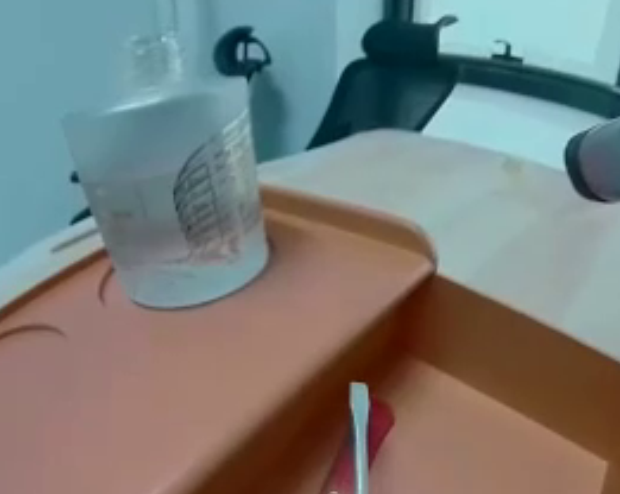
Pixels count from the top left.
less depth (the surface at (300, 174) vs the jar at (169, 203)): jar at (169, 203)
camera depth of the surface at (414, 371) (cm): 17.6
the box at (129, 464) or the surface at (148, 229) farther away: surface at (148, 229)
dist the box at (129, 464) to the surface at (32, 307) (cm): 11.1
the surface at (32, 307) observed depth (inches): 5.8
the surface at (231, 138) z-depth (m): 0.125
